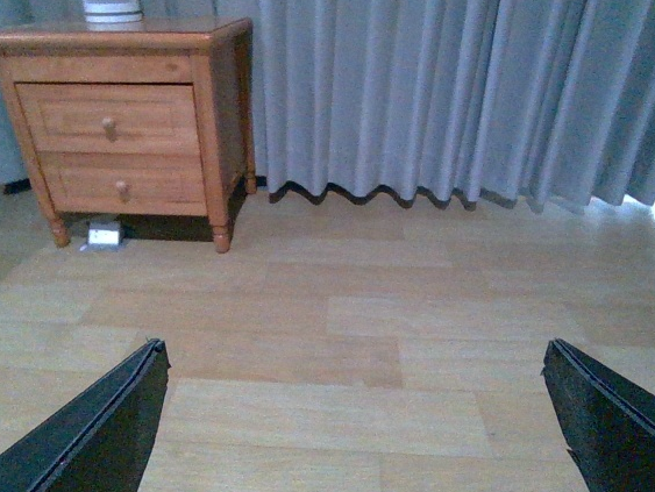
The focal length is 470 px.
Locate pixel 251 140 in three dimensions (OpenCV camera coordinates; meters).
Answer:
(-0.216, -0.302, 1.322)

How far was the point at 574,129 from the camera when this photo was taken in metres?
1.253

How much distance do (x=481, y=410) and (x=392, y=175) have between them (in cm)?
76.3

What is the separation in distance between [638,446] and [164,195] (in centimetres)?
108.2

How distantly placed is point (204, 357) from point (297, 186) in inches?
31.13

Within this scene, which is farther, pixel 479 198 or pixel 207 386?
pixel 479 198

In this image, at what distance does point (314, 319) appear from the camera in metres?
0.936

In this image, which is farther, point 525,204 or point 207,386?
point 525,204

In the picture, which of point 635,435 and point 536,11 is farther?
point 536,11

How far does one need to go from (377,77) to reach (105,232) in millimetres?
808

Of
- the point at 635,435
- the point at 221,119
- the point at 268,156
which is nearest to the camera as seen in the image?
the point at 635,435

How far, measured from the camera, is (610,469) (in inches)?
3.24

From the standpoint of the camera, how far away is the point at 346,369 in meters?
0.823

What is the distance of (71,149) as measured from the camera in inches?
39.55

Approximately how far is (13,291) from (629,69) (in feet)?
5.068

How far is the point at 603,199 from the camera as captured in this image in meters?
1.347

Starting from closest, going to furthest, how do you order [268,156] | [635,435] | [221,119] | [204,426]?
[635,435]
[204,426]
[221,119]
[268,156]

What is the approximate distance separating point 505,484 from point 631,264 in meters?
0.765

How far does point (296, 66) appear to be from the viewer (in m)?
1.188

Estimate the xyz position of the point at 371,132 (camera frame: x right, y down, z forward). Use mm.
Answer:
(119, -309, 1266)

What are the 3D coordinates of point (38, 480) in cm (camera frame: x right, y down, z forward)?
(-3.9, 3.2, 6.1)

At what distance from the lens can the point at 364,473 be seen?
2.126ft

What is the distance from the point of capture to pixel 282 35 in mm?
1151
